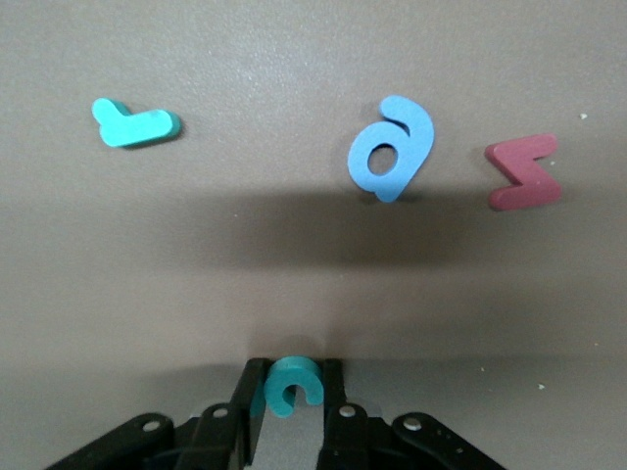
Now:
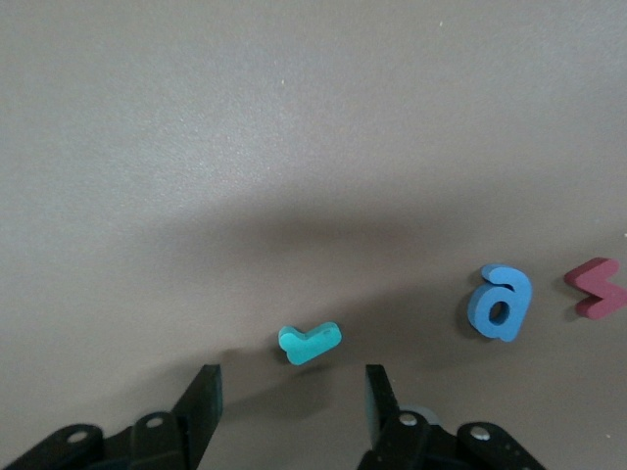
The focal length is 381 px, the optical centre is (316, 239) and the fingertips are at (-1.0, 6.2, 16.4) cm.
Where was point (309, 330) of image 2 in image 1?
[137, 111]
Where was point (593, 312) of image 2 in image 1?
[505, 199]
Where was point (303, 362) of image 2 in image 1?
[120, 145]
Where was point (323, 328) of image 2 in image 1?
[151, 110]
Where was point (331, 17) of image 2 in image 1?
out of view
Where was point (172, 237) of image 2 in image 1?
out of view
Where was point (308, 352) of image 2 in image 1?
[128, 133]
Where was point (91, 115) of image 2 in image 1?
out of view
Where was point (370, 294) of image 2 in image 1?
[226, 89]
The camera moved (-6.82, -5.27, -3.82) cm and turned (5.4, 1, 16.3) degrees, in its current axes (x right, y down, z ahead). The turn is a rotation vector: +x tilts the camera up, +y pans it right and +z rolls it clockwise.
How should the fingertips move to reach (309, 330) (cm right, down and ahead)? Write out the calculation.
In image 1: (137, 111)
Lens distortion: small
With the camera's turn undone = (137, 111) rotated by (-5.4, -1, -16.3) degrees = (109, 203)
Parallax in x = 109 − 309 = -200 px
Pixels from centre = 109 − 316 = -207 px
Depth = (focal length × move right − pixels from centre × move ahead) / parallax = (381 × (-6.82) − (-207) × (-3.82)) / (-200) = (-2598.42 − 790.74) / (-200) = -3389.16 / (-200) = 16.9 cm
Right of the camera = (x − centre x) × depth / focal length = (309 − 316) × 16.9 / 381 = -0.3 cm
Down from the camera = (y − centre y) × depth / focal length = (330 − 239) × 16.9 / 381 = 4.0 cm
From the fingertips = (right, down, depth) − fingertips = (-0.3, 4.0, 16.9) − (-1.0, 6.2, 16.4) = (0.7, -2.2, 0.5) cm
Between the fingers? no
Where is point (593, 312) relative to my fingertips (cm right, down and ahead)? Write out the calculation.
In image 1: (505, 199)
Lens distortion: small
With the camera's turn undone = (505, 199) rotated by (-5.4, -1, -16.3) degrees = (481, 185)
Parallax in y = 185 − 312 = -127 px
Pixels from centre = 185 − 239 = -54 px
Depth = (focal length × move down − pixels from centre × move ahead) / parallax = (381 × (-5.27) − (-54) × (-3.82)) / (-127) = (-2007.87 − 206.28) / (-127) = -2214.15 / (-127) = 17.4 cm
Right of the camera ≈ 12.8 cm
Down from the camera ≈ 3.4 cm
From the fingertips = (right, down, depth) − fingertips = (12.8, 3.4, 17.4) − (-1.0, 6.2, 16.4) = (13.8, -2.8, 1.0) cm
Between the fingers? no
